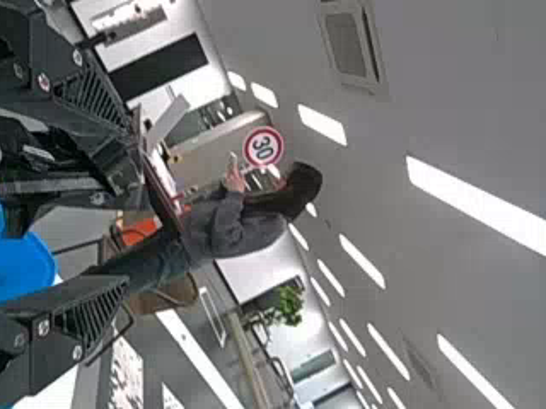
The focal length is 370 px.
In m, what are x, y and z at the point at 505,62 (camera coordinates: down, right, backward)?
(-0.777, 1.263, -2.076)

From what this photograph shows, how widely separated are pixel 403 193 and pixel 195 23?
5.305 m

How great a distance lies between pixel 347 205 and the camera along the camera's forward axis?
508.1cm

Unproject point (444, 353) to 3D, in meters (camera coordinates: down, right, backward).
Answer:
(1.732, 1.976, -4.392)

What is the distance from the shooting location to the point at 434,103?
8.944 ft

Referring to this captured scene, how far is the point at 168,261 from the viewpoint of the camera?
1507 millimetres

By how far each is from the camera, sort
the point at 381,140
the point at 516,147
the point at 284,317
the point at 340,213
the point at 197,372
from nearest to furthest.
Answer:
the point at 516,147
the point at 381,140
the point at 197,372
the point at 340,213
the point at 284,317

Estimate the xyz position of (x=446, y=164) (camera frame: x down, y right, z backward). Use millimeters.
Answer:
(-308, 1321, -2912)

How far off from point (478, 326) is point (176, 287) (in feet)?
9.712

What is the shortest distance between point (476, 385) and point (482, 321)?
1032 millimetres

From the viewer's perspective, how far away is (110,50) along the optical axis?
21.045 ft

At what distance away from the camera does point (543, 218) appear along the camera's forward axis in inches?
86.66

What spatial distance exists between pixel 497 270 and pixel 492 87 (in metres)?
1.481

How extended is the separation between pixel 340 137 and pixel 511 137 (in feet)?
7.039

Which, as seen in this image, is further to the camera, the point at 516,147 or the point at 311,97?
the point at 311,97

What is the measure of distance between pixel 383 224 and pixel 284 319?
15.938 feet

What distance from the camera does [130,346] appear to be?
2.750 m

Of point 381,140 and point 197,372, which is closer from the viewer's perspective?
point 381,140

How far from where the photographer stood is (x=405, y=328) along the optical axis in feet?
16.872

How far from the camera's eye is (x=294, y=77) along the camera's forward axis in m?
4.754

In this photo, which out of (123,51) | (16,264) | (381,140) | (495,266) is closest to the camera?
(16,264)

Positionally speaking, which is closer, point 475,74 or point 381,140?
point 475,74

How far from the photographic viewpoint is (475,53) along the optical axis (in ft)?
7.280
